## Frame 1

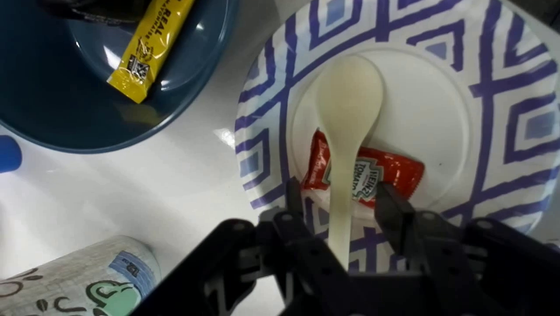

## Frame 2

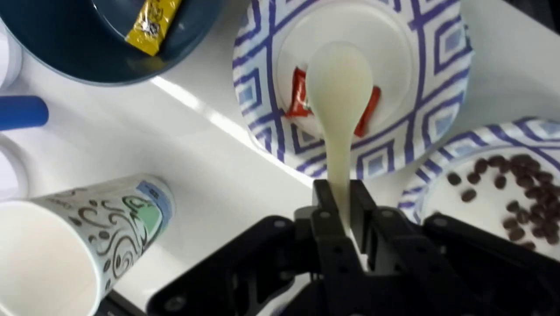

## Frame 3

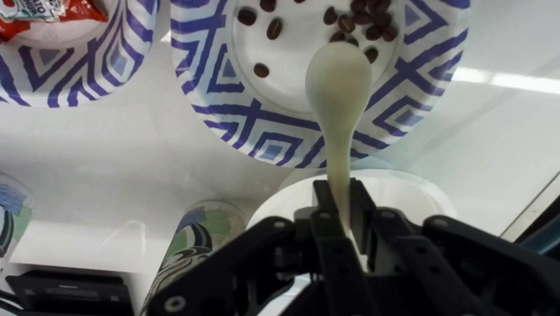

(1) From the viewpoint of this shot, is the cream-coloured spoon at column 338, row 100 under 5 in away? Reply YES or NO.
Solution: NO
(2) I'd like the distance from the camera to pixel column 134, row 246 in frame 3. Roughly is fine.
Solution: about 13 in
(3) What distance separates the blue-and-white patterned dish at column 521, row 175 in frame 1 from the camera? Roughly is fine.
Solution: about 6 in
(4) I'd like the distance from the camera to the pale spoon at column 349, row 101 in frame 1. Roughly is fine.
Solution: about 7 in
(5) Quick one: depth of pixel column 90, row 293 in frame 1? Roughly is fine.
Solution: about 7 in
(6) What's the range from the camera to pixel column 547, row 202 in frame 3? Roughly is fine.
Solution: about 11 in
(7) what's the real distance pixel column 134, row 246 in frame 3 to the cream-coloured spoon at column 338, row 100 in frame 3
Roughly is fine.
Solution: about 10 in
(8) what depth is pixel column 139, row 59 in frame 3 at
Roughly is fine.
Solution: about 6 in
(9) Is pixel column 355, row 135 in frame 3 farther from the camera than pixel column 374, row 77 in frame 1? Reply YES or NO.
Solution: YES
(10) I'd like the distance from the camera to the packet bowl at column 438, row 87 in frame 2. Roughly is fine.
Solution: about 8 in
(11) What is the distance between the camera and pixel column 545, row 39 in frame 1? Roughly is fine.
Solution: about 6 in
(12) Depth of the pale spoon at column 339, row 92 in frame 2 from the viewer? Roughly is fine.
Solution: about 7 in
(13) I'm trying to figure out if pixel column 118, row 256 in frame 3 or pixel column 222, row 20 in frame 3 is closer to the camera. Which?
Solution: pixel column 222, row 20 in frame 3
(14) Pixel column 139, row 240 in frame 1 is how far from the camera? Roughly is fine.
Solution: about 10 in
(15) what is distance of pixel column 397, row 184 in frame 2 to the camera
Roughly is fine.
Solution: about 10 in
